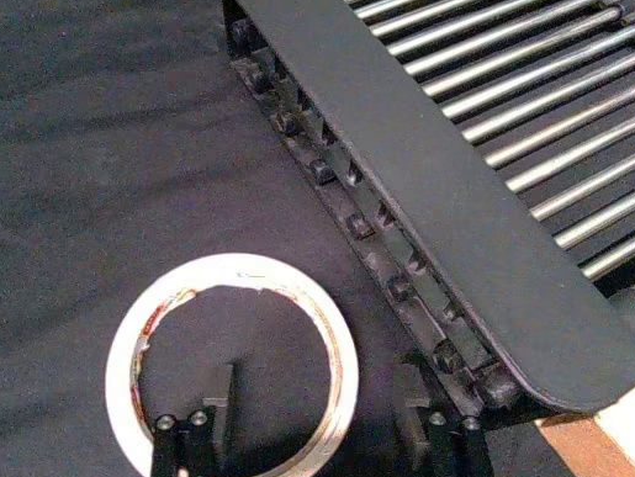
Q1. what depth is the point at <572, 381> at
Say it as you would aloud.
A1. four inches

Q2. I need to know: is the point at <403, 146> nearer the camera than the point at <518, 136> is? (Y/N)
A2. Y

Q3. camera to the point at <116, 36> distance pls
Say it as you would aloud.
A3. ten inches

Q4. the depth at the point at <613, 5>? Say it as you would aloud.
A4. eleven inches

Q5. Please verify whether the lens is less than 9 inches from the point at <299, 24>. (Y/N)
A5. Y

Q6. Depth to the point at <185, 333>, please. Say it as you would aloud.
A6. seven inches

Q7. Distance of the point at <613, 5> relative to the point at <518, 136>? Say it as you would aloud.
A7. five inches

